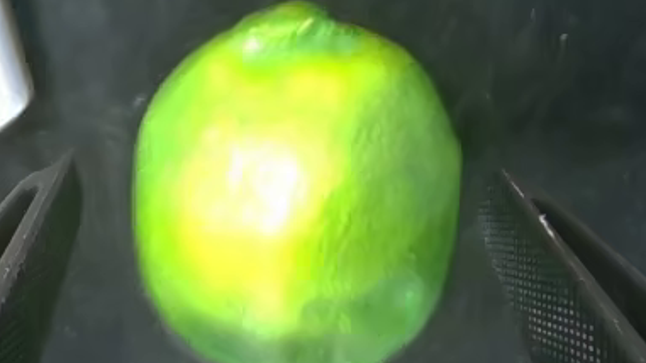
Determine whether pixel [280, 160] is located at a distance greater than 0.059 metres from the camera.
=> Yes
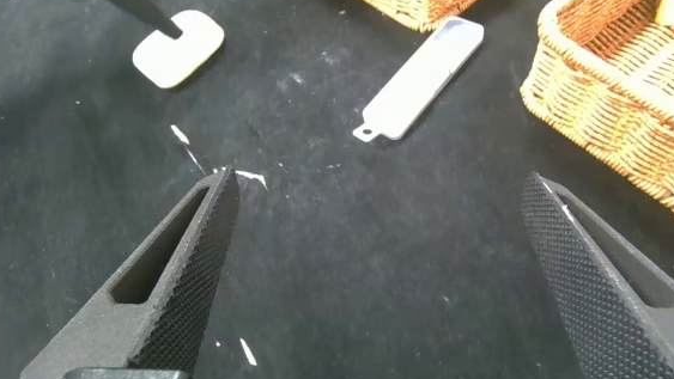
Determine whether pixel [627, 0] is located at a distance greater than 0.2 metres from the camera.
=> Yes
